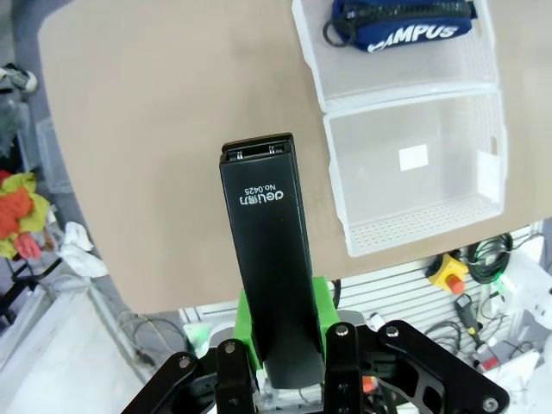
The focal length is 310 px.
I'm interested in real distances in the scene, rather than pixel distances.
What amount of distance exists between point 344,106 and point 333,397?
1.336 ft

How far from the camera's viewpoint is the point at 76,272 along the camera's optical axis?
1.448 meters

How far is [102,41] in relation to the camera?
375 millimetres

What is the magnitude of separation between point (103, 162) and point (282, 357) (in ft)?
1.418

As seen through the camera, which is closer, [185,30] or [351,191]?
[185,30]

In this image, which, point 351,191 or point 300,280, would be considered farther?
point 351,191

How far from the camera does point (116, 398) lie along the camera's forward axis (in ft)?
4.590

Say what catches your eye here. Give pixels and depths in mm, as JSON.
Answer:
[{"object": "small black stapler", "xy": [265, 260], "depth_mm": 128}]

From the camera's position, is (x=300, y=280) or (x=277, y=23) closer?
(x=300, y=280)

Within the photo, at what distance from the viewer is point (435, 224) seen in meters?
0.492

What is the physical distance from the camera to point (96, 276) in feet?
4.686

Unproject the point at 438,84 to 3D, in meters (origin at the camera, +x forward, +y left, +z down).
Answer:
(0.451, -0.288, -0.222)

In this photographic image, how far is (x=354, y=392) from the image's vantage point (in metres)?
0.079

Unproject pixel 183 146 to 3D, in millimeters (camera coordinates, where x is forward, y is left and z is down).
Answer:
(454, 132, -102)

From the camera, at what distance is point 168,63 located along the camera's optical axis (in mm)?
406

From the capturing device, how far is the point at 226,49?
1.351 ft

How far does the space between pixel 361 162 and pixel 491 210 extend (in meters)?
0.250

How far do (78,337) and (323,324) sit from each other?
1.694 metres
